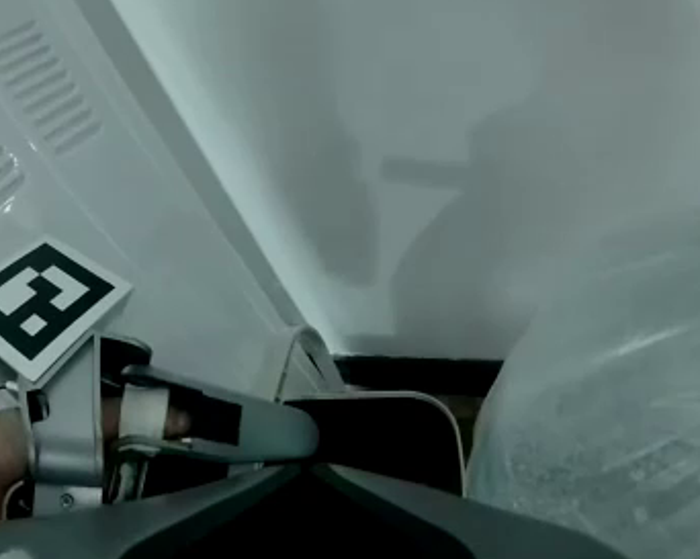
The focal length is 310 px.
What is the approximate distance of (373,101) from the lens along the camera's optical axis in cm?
22.9

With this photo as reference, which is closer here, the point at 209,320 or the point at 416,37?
the point at 416,37

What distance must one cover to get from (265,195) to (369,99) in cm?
14.8

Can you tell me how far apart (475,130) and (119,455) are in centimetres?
29.6

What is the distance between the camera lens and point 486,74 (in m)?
0.194

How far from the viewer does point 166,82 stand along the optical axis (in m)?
0.246

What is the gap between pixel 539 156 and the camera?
0.221 meters

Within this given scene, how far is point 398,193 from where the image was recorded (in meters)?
0.281

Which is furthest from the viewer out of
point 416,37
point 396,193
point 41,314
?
point 396,193

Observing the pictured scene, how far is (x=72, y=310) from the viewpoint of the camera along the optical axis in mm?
99

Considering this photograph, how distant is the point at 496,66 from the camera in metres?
0.188

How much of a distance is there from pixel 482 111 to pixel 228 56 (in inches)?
8.09

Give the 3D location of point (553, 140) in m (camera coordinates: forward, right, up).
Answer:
(0.208, 0.153, 0.107)

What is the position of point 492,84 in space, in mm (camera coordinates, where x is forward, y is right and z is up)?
(198, 101, 139)

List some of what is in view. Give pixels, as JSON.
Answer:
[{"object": "container", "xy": [398, 426]}]

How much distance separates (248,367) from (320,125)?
281mm

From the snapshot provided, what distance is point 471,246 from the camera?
0.298 m

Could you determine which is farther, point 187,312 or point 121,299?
point 187,312
